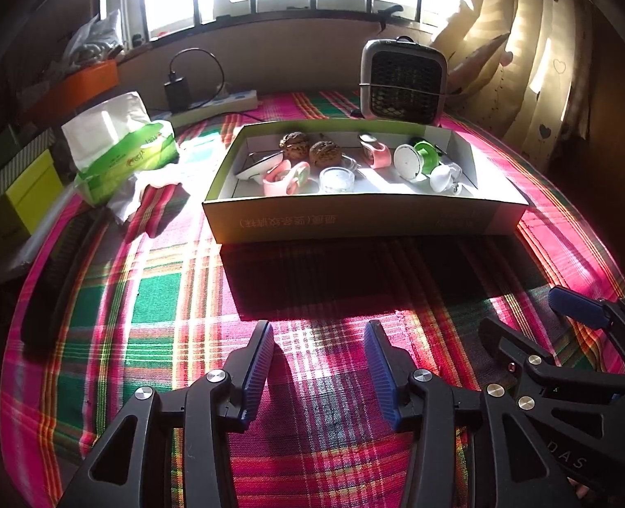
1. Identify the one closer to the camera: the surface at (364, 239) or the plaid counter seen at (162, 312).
That's the plaid counter seen at (162, 312).
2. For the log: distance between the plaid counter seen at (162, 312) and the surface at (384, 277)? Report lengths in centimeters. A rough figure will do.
About 14 cm, straight-line.
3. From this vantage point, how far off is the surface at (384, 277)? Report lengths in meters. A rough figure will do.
It's 0.15 m away.
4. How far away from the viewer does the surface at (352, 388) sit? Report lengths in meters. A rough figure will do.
I'd say 0.10 m.
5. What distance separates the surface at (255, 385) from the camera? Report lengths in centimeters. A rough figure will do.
Approximately 8 cm.
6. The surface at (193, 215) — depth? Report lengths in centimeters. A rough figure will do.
Estimated at 19 cm.
